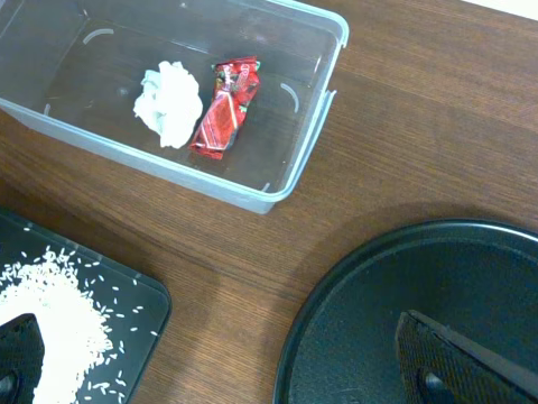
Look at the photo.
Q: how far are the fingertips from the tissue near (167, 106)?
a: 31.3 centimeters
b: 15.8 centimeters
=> a: 31.3 centimeters
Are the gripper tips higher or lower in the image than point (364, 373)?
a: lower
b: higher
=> b: higher
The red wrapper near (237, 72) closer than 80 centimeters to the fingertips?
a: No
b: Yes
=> b: Yes
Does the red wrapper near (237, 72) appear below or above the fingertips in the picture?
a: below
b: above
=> b: above
